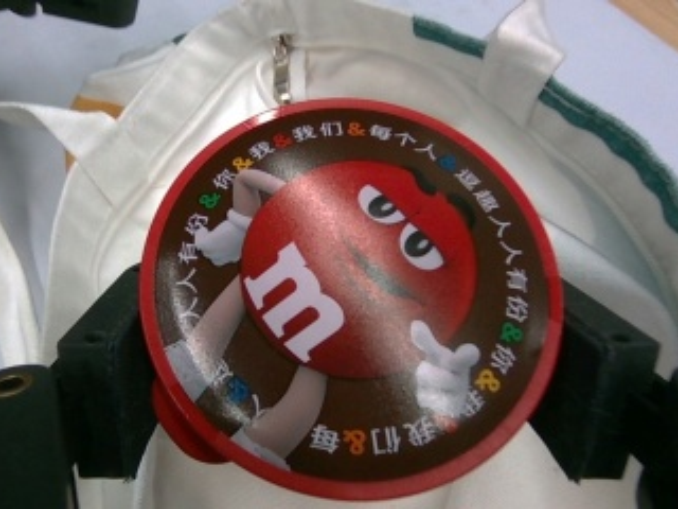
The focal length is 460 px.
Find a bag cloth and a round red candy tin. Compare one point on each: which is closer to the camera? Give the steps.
Bag cloth: pixel (181, 90), depth ≈ 21.7 cm
Round red candy tin: pixel (352, 300), depth ≈ 7.5 cm
Compare the depths: 7.5 < 21.7
Closer: round red candy tin
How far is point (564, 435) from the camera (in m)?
0.07
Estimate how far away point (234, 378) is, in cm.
7.0
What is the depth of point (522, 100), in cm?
16.6
